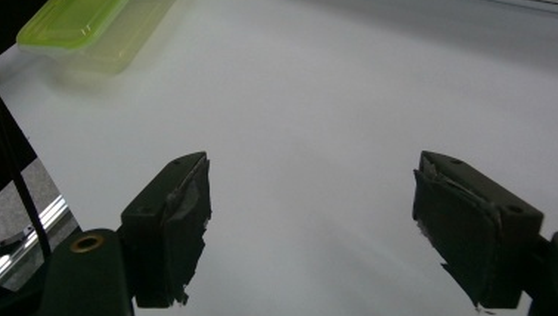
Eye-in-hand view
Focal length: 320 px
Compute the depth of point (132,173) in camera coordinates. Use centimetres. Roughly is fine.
Approximately 24 cm.
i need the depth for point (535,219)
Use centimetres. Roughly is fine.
Approximately 6 cm.
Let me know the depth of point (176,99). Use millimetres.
Approximately 265 mm.
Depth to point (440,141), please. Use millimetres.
Approximately 178 mm.
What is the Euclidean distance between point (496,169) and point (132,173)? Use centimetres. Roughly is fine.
Approximately 23 cm.
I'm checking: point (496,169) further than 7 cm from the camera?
Yes.
